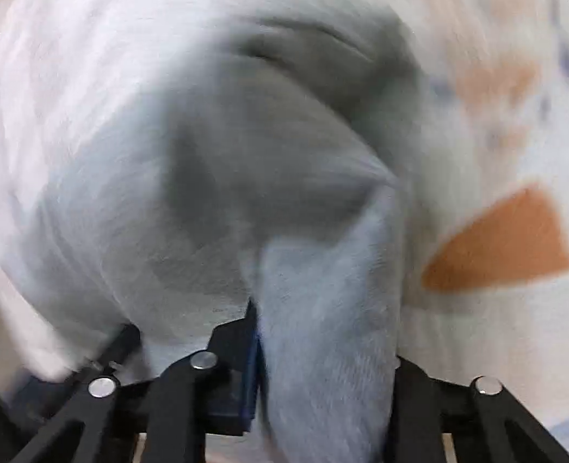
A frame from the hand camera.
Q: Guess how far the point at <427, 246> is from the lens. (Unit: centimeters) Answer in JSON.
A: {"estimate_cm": 13.3}
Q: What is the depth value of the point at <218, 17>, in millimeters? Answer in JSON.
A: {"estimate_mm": 134}
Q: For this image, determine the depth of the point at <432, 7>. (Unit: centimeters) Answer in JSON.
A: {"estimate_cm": 9.4}
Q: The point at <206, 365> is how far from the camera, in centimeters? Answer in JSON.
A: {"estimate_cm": 8.0}
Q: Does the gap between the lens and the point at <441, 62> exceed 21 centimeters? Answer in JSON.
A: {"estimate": false}
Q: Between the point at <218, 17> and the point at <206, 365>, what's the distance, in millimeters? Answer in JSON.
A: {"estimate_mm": 145}
